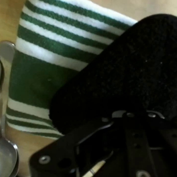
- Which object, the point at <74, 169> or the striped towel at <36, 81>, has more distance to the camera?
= striped towel at <36, 81>
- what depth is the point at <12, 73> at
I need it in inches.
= 7.8
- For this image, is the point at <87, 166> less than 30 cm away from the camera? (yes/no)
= Yes
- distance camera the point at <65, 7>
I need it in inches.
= 6.6
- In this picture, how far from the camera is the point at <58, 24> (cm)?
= 17.2
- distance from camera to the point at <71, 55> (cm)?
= 18.4
